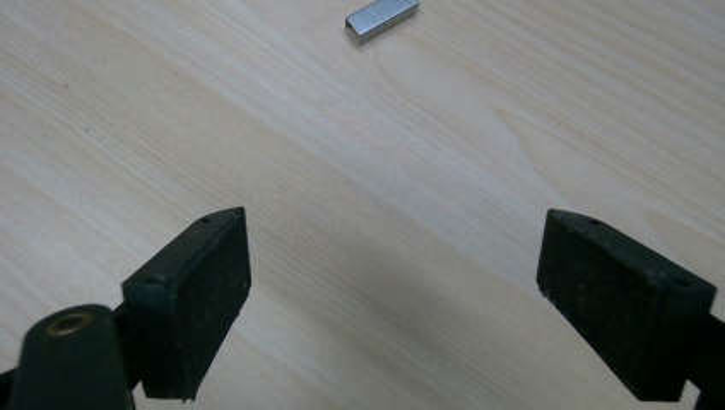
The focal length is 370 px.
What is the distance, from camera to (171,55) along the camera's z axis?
0.180m

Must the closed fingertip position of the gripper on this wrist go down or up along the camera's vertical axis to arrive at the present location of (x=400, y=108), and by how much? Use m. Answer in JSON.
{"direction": "up", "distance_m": 0.053}

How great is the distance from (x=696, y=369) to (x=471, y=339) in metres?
0.096

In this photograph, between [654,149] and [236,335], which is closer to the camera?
[236,335]

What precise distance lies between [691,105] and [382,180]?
16.4cm

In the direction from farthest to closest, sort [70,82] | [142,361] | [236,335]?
1. [70,82]
2. [236,335]
3. [142,361]

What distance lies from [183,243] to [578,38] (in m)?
0.213

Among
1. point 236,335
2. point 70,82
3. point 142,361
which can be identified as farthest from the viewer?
point 70,82

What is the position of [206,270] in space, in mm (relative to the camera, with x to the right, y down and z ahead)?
(-30, 13, 71)

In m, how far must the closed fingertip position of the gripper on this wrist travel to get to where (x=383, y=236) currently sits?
0.053

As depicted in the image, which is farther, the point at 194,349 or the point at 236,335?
the point at 236,335

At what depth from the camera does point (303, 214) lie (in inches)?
6.50

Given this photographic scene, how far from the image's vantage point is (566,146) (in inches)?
7.04

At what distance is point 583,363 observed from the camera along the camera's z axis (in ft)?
0.513

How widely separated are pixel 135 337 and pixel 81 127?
151 mm

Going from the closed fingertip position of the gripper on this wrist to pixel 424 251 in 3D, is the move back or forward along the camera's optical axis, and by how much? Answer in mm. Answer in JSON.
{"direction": "forward", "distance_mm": 51}

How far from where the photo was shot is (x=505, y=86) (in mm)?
185

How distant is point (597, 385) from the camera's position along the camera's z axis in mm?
154

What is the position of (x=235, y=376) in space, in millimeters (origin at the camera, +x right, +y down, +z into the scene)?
(-51, 69, 149)

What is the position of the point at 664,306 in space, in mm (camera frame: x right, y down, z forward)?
(52, 18, 63)

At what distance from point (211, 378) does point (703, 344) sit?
0.503 feet

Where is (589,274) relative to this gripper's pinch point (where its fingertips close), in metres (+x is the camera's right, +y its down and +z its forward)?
(0.040, 0.008, -0.033)

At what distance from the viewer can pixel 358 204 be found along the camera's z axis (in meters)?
0.167

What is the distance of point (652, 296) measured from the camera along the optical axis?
64 millimetres

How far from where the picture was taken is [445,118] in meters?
0.179

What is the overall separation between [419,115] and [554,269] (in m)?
0.108

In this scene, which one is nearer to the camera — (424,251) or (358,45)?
(424,251)
